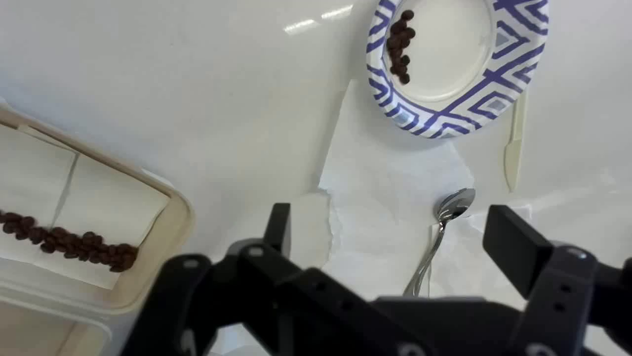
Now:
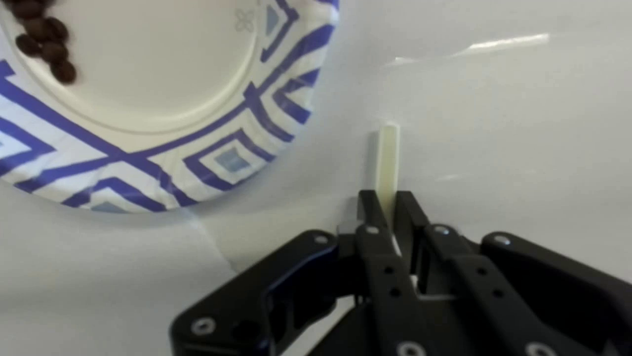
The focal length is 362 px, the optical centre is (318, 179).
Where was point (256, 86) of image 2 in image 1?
[493, 71]
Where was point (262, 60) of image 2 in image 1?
[494, 58]
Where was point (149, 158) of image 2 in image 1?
[450, 112]
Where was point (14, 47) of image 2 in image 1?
[388, 71]
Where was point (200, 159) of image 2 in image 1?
[478, 108]
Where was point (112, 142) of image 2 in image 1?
[430, 108]
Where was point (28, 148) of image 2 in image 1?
[414, 116]
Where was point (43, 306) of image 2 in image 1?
[369, 202]
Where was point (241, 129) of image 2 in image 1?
[494, 91]
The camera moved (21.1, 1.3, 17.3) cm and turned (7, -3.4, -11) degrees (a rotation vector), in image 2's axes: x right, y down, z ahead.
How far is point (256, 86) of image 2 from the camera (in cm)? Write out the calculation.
Match in image 1: (493, 71)
Lens distortion: small
Corrected for the turn = (493, 71) rotated by (-7, 3.4, 11) degrees = (529, 152)
Parallax in x = 529 - 256 = 273 px
Pixels from centre = 529 - 318 = 211 px
Depth = (focal length * move right - pixels from centre * move ahead) / parallax = (362 * 21.1 - 211 * 17.3) / 273 = (7638.2 - 3650.3) / 273 = 3987.9 / 273 = 14.6 cm
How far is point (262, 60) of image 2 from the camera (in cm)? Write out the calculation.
Match in image 1: (494, 58)
Lens distortion: small
Corrected for the turn = (494, 58) rotated by (-7, 3.4, 11) degrees = (532, 140)
Parallax in x = 532 - 262 = 270 px
Pixels from centre = 532 - 318 = 214 px
Depth = (focal length * move right - pixels from centre * move ahead) / parallax = (362 * 21.1 - 214 * 17.3) / 270 = (7638.2 - 3702.2) / 270 = 3936 / 270 = 14.6 cm
